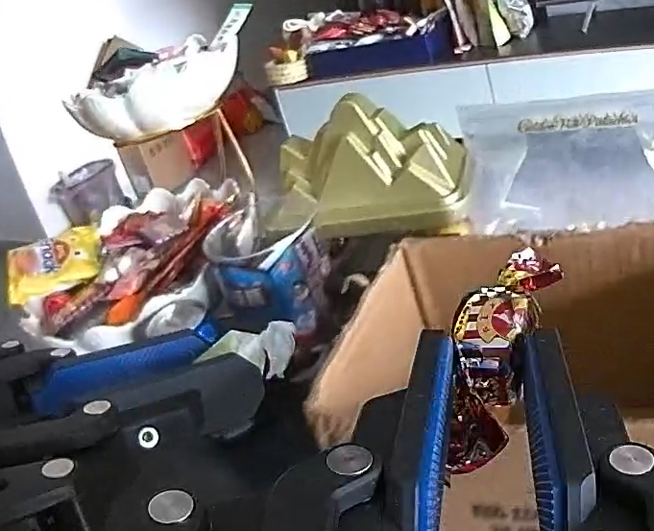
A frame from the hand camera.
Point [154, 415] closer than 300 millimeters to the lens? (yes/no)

Yes.

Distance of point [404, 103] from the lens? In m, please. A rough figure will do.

1.49 meters, roughly.

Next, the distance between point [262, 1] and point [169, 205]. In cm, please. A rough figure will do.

Best guess: 279 centimeters.

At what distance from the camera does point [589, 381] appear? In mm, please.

I'd estimate 359 millimeters.

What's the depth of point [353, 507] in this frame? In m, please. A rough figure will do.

0.08 meters.

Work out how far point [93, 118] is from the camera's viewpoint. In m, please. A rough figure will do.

The camera is 0.54 meters from point [93, 118].

